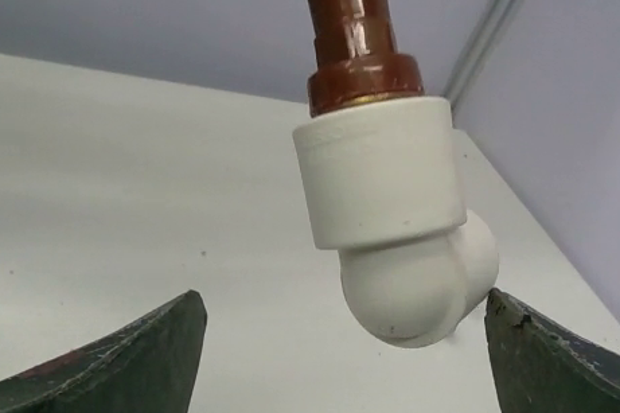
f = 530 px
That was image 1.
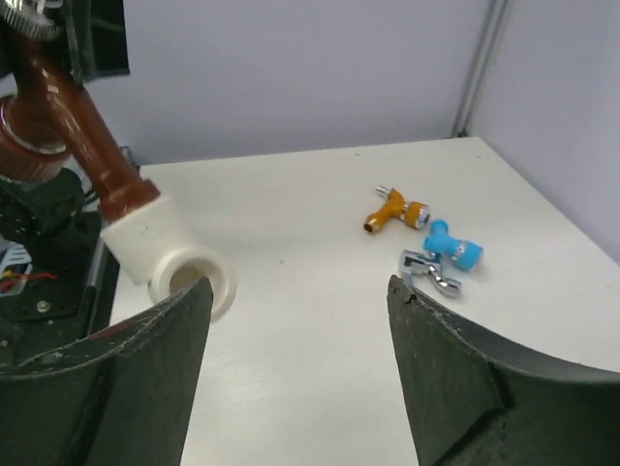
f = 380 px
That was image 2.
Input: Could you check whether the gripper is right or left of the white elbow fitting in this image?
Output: right
